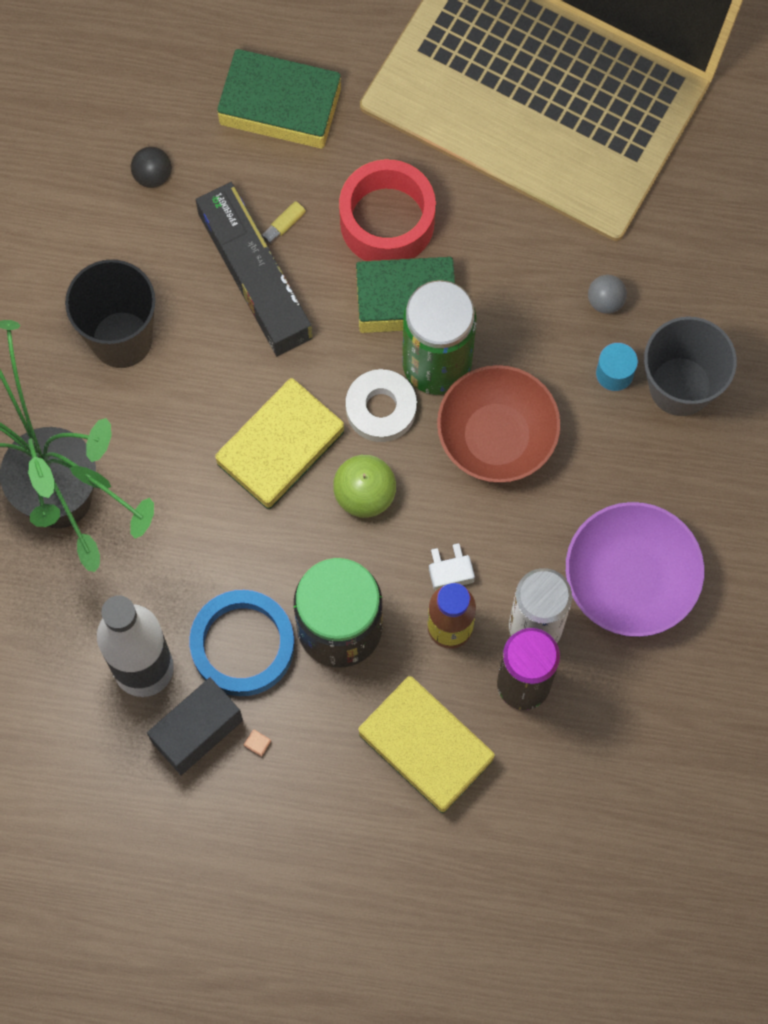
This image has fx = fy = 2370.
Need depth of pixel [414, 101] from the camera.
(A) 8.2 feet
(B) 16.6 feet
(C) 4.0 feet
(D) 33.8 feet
A
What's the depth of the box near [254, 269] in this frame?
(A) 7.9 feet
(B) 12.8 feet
A
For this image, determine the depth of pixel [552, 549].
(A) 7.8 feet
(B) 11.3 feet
A
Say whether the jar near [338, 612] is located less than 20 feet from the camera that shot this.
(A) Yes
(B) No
A
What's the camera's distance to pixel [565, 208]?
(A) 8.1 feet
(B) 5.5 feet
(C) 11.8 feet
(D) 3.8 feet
A
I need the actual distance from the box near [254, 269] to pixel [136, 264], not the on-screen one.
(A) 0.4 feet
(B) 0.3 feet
A
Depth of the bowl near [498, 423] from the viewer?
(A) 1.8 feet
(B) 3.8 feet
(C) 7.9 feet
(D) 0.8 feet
C
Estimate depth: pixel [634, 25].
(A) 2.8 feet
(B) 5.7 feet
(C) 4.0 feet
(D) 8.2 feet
D
